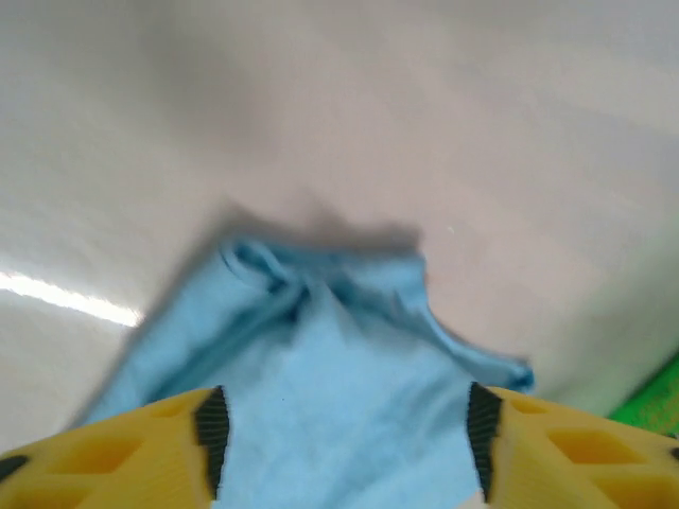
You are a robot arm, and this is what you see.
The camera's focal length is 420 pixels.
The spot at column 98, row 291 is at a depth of 132 millimeters.
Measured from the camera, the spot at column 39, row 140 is 104 millimeters away.
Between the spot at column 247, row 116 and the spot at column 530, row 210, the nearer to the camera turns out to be the spot at column 247, row 116.
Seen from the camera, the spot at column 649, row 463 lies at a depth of 59 millimeters.
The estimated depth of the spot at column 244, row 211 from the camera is 140 millimeters.
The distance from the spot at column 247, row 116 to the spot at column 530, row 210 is 152 millimeters.
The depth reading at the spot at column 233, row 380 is 156 millimeters.
